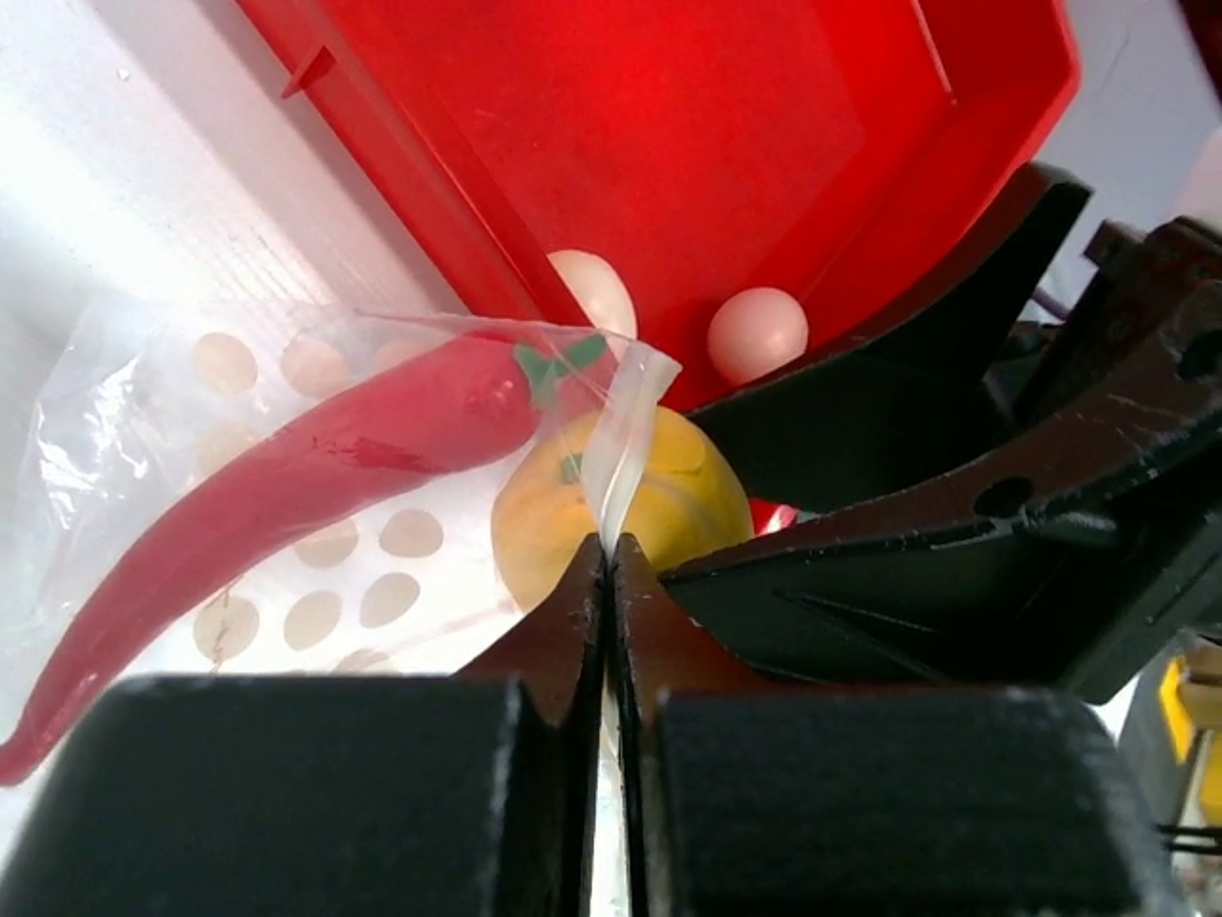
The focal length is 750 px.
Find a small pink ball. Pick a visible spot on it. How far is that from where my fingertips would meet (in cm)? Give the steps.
Where the fingertips would meet: pixel (605, 542), depth ≈ 14.9 cm
Small pink ball: pixel (757, 333), depth ≈ 34.4 cm
Ahead = object depth - fingertip depth = 34.4 - 14.9 = 19.5 cm
Right of the fingertips ≈ 6.8 cm
Down from the fingertips ≈ -7.3 cm
Total distance = sqrt(ahead^2 + right^2 + down^2) = sqrt(19.5^2 + 6.8^2 + (-7.3)^2) = 21.9 cm
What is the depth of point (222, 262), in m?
0.251
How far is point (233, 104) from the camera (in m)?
0.253
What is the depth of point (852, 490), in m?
0.201
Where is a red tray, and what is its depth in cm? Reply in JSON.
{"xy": [808, 148], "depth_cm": 43.1}
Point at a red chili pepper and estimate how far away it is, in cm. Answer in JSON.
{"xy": [197, 545], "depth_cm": 23.7}
